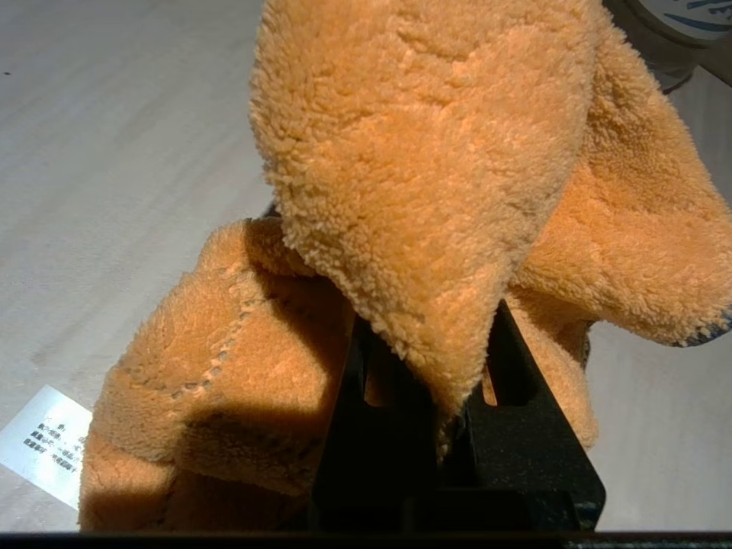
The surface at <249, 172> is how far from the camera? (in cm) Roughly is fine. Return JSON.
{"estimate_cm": 18}

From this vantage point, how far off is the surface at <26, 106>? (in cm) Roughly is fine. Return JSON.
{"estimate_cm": 17}

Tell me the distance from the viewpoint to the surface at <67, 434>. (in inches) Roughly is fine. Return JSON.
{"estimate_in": 5}

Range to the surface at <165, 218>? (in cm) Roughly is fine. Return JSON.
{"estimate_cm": 16}

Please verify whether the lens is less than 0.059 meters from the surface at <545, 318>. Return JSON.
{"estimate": false}

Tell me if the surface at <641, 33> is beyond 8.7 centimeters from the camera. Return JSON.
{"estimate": true}

